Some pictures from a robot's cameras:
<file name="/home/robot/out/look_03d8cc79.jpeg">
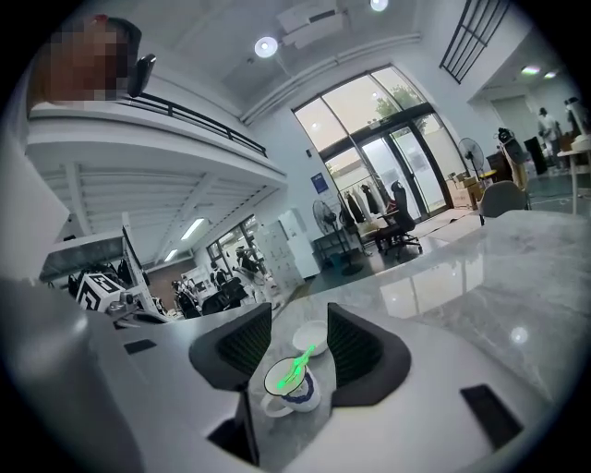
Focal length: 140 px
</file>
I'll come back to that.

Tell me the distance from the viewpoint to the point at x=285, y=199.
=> around 3.56 meters
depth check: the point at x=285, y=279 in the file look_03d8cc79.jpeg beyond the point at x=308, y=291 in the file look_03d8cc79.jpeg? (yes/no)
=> yes
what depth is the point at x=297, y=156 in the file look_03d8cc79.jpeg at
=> around 3.27 meters
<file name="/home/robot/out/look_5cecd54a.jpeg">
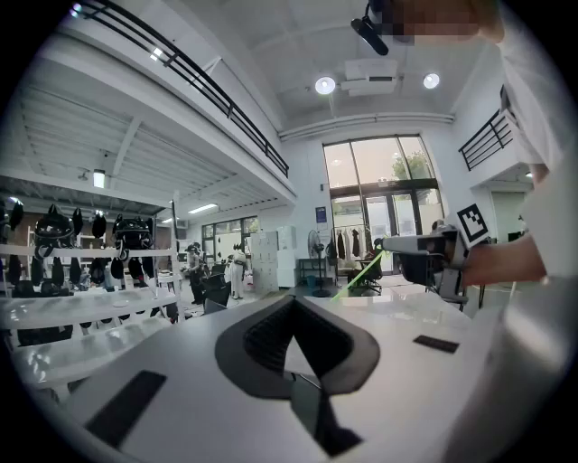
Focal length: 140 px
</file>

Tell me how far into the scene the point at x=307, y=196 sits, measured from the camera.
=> around 3.93 meters
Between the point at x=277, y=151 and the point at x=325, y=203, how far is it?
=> around 2.25 meters
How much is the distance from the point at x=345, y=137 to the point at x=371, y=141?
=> around 0.91 meters
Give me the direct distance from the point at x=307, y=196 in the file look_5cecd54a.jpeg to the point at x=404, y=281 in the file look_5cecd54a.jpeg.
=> around 3.42 meters
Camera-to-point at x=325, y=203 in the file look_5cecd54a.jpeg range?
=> around 3.77 meters
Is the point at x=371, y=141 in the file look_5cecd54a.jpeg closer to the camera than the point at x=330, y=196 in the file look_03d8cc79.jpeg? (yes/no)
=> no
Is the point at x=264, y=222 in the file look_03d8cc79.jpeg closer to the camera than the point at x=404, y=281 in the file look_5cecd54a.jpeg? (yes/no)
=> no
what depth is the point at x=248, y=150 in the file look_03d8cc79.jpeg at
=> around 2.22 meters
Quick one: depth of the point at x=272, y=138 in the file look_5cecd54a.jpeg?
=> around 3.65 meters
